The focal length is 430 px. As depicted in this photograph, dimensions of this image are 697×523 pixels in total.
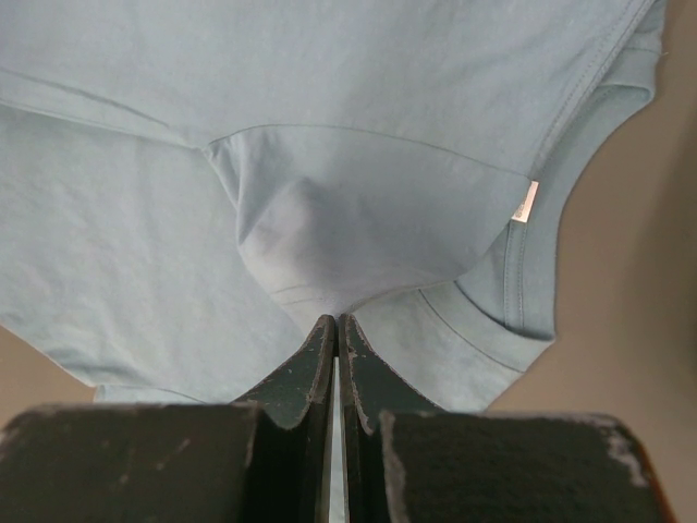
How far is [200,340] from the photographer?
0.328 m

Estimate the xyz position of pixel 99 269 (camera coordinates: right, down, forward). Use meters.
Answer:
(-0.204, 0.004, 0.348)

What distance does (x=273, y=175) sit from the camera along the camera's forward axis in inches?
11.68

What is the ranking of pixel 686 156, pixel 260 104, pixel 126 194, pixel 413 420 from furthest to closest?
pixel 126 194
pixel 260 104
pixel 686 156
pixel 413 420

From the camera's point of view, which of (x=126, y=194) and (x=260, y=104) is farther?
(x=126, y=194)

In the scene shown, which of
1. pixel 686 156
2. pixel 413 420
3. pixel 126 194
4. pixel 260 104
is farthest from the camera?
pixel 126 194

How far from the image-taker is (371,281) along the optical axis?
0.277 meters

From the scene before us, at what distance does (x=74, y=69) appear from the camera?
1.102ft

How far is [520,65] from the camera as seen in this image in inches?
9.88

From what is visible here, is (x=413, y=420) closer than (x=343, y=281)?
Yes

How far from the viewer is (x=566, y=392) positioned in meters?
0.261

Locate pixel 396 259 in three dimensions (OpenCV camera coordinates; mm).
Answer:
(31, -3, 275)

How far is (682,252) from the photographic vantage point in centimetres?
23.8

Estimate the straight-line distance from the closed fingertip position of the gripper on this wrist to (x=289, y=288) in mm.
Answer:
140

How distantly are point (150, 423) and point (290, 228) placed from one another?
0.255 m

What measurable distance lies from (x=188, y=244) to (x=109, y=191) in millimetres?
84

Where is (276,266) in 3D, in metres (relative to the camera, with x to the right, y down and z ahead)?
(-0.048, 0.001, 0.284)

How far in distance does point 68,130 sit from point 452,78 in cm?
30.5

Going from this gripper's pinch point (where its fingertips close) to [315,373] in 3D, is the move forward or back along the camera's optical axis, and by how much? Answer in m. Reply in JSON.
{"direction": "back", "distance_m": 0.056}

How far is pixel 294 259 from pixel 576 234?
17.4cm

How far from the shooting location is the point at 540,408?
0.266 metres

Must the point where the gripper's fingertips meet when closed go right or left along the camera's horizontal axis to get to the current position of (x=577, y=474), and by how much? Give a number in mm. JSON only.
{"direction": "right", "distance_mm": 20}

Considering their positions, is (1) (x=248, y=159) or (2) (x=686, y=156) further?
(1) (x=248, y=159)

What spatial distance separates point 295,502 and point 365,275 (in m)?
0.225

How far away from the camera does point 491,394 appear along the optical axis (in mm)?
271

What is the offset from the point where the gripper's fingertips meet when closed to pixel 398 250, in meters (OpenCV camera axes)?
(0.036, -0.030, 0.127)

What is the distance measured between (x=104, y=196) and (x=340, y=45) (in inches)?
8.67
